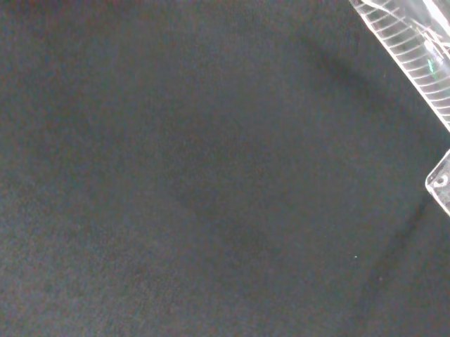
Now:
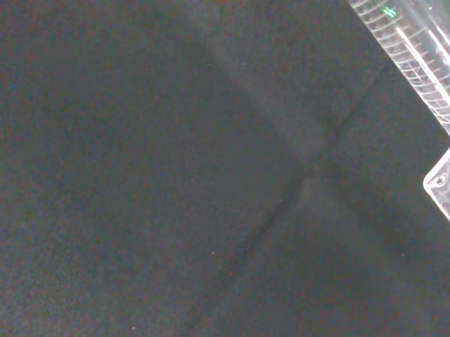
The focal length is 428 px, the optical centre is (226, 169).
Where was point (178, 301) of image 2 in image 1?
[324, 313]
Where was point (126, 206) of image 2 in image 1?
[250, 214]
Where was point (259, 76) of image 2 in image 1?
[372, 53]
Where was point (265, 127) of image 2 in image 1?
[391, 107]
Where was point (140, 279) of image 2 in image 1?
[278, 291]
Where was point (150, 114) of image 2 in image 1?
[259, 117]
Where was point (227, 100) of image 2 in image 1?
[339, 87]
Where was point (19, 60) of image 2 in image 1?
[131, 90]
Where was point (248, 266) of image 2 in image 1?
[402, 269]
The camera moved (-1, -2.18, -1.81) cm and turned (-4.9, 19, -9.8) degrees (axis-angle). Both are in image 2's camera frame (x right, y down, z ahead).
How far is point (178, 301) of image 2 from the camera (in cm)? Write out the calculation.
In image 1: (324, 313)
Lens distortion: small
Corrected for the turn = (324, 313) rotated by (4.9, -19, 9.8) degrees = (158, 274)
Shift in y = 274 - 301 = -27 px
Pixels from centre = 274 - 169 = 105 px
Depth = (focal length * move down - pixels from centre * move ahead) / shift = (428 * (-2.18) - 105 * (-1.81)) / (-27) = (-933.04 - (-190.05)) / (-27) = -742.99 / (-27) = 27.5 cm
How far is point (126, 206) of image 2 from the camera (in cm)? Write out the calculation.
In image 1: (250, 214)
Lens distortion: small
Corrected for the turn = (250, 214) rotated by (4.9, -19, 9.8) degrees = (101, 169)
Shift in y = 169 - 206 = -37 px
Pixels from centre = 169 - 169 = 0 px
Depth = (focal length * move down - pixels from centre * move ahead) / shift = (428 * (-2.18) - 0 * (-1.81)) / (-37) = (-933.04 - 0) / (-37) = -933.04 / (-37) = 25.2 cm
